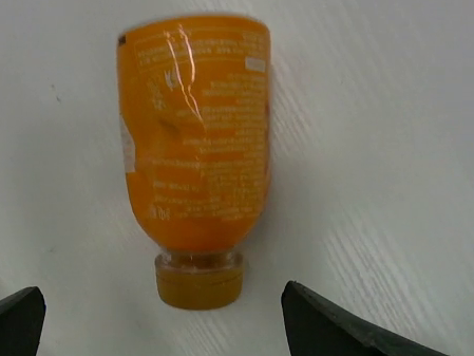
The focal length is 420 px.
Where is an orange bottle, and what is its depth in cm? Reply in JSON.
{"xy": [195, 141], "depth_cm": 15.1}
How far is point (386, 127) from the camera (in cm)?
18.5
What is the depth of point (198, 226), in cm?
16.1
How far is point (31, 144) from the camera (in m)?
0.227
